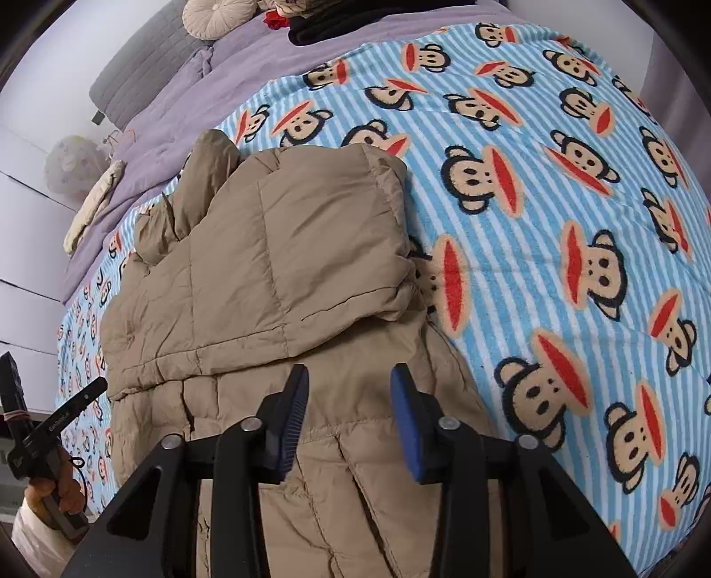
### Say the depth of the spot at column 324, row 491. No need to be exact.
16 centimetres or so.

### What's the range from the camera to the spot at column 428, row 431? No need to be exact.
That's 7 centimetres.

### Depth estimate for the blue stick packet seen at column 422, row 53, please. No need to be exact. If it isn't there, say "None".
None

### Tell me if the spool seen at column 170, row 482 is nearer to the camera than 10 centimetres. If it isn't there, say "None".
None

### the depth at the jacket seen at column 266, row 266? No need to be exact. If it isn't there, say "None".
The jacket seen at column 266, row 266 sits about 20 centimetres away.

